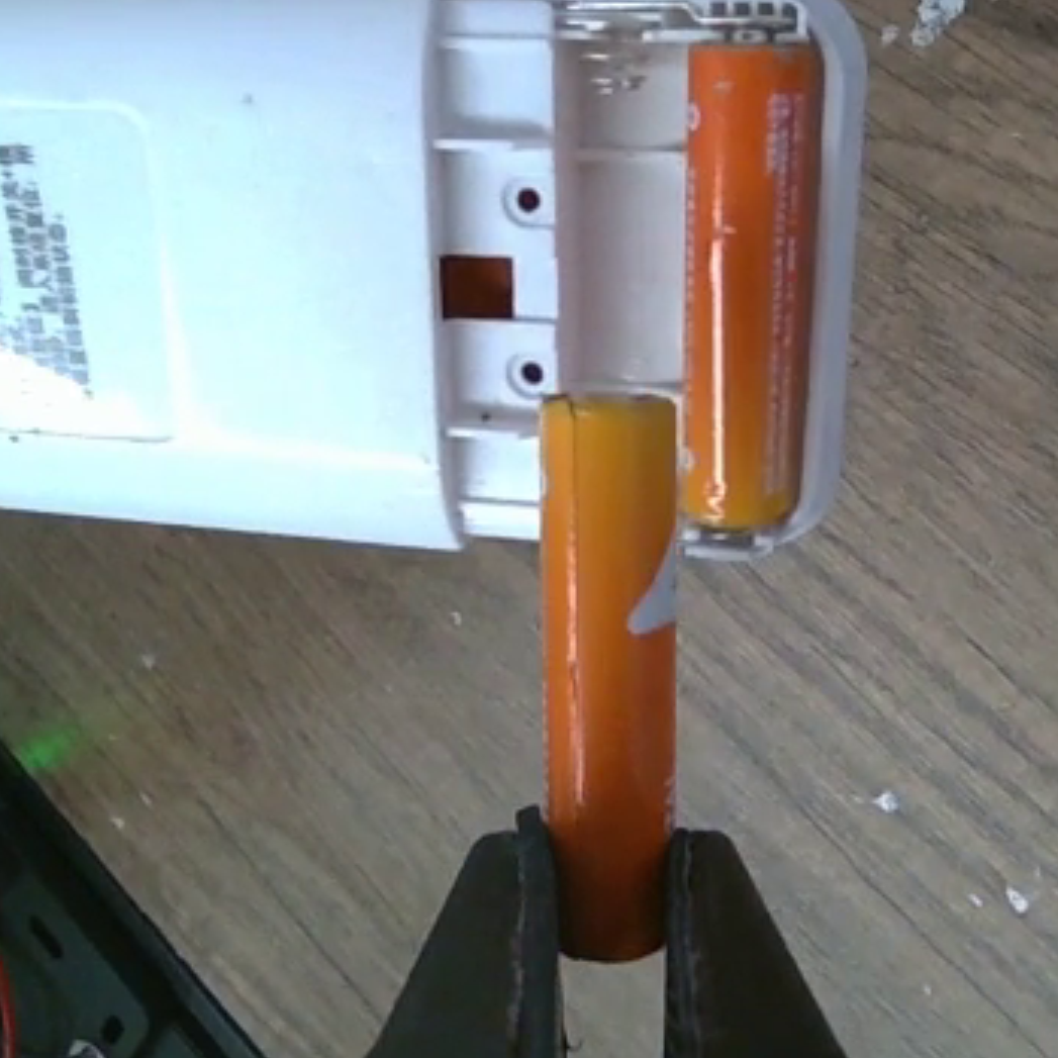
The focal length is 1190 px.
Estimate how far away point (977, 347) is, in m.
0.234
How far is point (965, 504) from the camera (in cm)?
23.9
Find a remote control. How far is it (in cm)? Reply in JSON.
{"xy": [140, 80], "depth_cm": 10.4}
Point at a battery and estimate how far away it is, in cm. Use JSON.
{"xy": [604, 659], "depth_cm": 8.5}
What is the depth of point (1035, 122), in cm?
22.4
